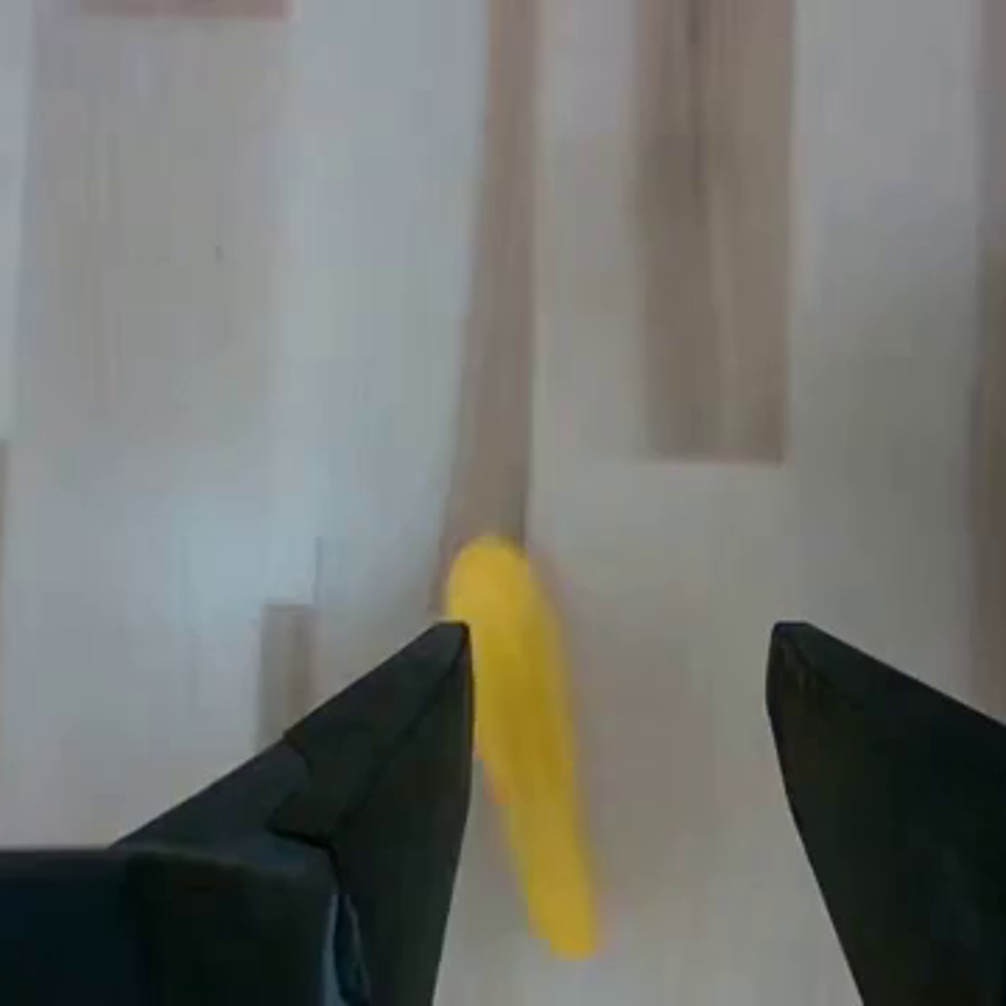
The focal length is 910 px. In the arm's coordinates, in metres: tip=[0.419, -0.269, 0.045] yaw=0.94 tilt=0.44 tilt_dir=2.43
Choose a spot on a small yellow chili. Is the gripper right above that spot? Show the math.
Small yellow chili: at (526, 753)
Spot straight below the gripper: (589, 649)
Error right in the picture: about -0.011 m
Error up in the picture: about -0.015 m
Picture right, in the arm's axes = (cos(yaw), sin(yaw)) = (cos(0.94), sin(0.94)) = (0.590, 0.808)
Picture up, in the arm's axes = (-sin(yaw), cos(yaw)) = (-0.808, 0.590)
Move = error right * picture right + error up * picture up = -0.011 * (0.590, 0.808) + (-0.015) * (-0.808, 0.590) = (0.006, -0.018) m
Goal = tip + move = (0.419, -0.269) + (0.006, -0.018) = (0.425, -0.287) m
Distance to move = sqrt(0.006^2 + (-0.018)^2) = 0.019 m
Lined up (within 0.02 m)? 0.019 < 0.02, so yes
